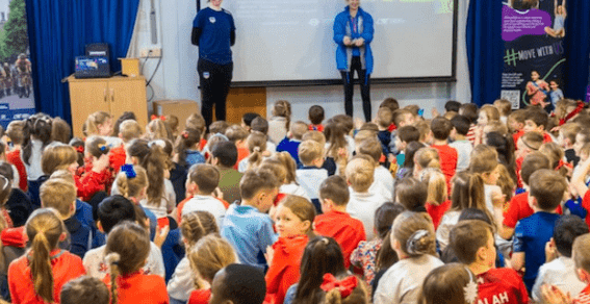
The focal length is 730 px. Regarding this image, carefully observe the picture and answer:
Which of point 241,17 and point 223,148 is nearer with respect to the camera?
point 223,148

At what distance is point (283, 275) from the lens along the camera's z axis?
287 centimetres

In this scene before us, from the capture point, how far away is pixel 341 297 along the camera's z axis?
2231 mm

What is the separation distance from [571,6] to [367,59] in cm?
288

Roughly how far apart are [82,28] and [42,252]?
5.67 metres

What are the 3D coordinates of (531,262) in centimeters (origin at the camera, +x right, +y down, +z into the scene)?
(103, 48, 316)

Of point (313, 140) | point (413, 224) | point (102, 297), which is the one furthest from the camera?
point (313, 140)

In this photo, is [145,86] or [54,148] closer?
[54,148]

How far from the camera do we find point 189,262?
277 centimetres

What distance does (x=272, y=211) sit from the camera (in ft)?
10.9

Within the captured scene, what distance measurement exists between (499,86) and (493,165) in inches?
218

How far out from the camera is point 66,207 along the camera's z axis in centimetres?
326

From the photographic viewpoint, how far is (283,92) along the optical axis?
8538 mm

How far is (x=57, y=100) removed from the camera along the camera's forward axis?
794 cm

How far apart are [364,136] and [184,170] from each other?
1.17 meters

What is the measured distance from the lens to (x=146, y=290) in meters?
2.54

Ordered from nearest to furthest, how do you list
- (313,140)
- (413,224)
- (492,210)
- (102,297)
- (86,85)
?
(102,297) < (413,224) < (492,210) < (313,140) < (86,85)

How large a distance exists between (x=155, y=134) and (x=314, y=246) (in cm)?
287

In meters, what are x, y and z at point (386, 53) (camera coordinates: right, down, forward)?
(1.08, -1.16, 8.65)

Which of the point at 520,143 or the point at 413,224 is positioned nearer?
the point at 413,224

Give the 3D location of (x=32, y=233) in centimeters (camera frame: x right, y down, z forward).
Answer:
(-95, 30, 270)

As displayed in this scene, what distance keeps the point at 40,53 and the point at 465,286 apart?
6.66 metres

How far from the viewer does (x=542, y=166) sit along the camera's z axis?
381cm
